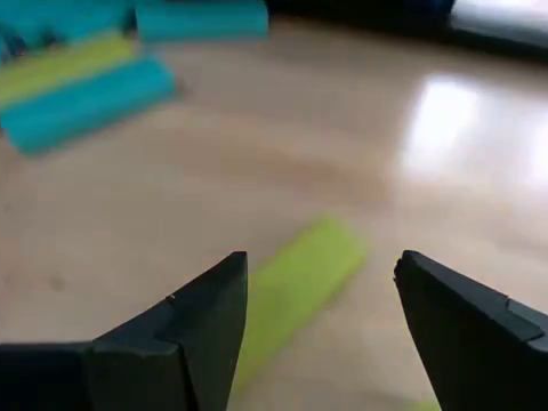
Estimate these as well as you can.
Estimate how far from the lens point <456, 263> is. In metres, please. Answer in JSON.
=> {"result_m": 0.162}
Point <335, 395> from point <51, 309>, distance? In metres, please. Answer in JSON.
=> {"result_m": 0.109}
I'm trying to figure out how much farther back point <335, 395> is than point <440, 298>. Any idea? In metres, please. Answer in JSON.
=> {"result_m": 0.049}
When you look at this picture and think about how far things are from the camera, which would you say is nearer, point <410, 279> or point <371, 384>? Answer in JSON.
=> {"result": "point <410, 279>"}
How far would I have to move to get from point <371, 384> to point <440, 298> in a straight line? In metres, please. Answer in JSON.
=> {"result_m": 0.067}
